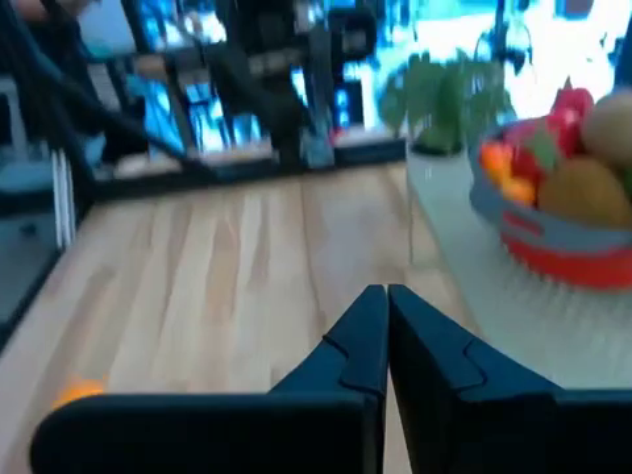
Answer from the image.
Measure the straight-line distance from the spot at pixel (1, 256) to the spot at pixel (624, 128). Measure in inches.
Straight line: 32.5 in.
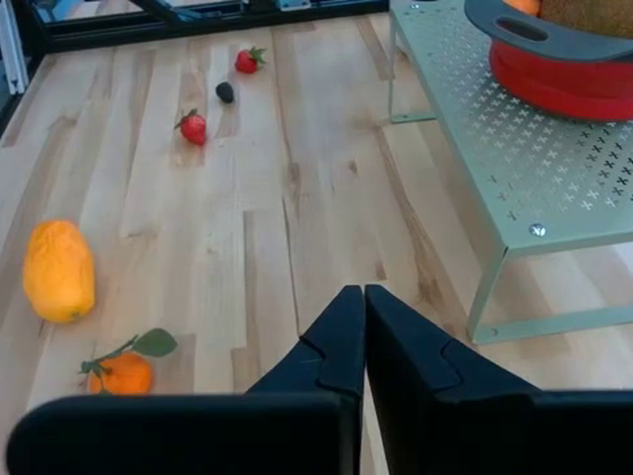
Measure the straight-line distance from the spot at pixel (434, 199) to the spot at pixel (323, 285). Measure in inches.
Straight line: 6.1 in.
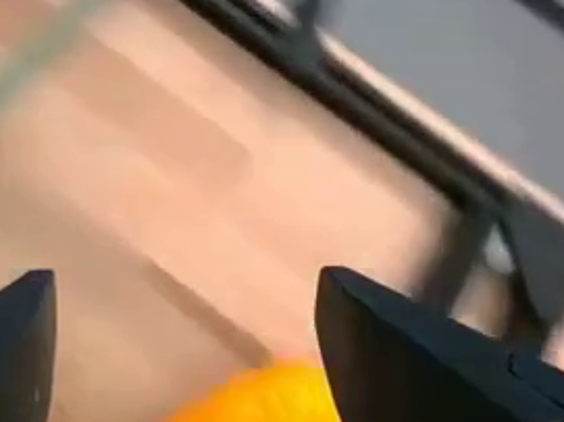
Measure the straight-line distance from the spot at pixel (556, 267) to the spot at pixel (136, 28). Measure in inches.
Straight line: 10.9 in.
